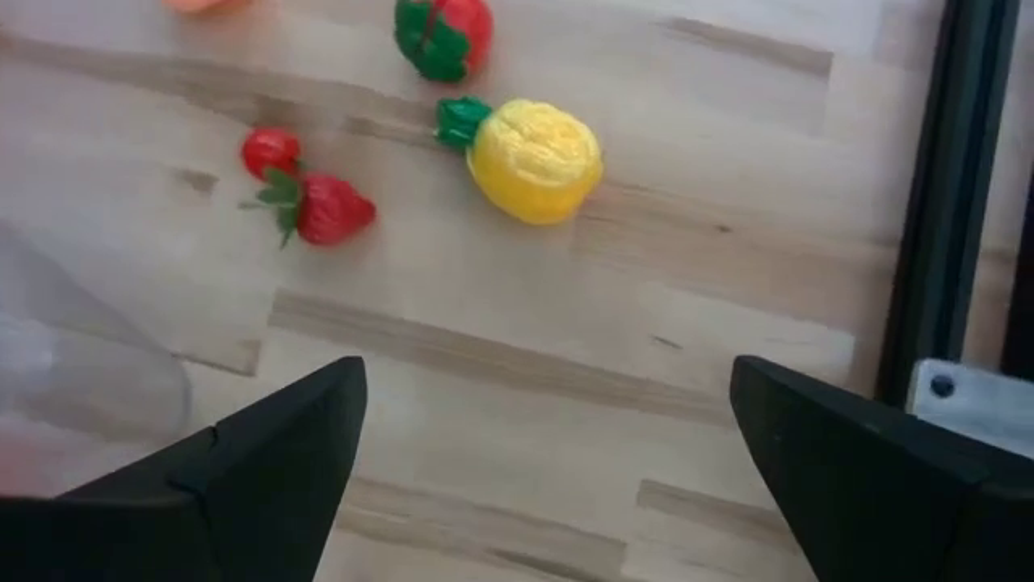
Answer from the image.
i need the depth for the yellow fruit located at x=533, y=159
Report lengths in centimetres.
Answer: 20.7 centimetres.
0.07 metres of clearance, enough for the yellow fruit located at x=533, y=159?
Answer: Yes.
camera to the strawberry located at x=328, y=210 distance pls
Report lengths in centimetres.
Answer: 22.3 centimetres.
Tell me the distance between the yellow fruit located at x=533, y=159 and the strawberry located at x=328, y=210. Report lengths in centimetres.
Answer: 9.0 centimetres.
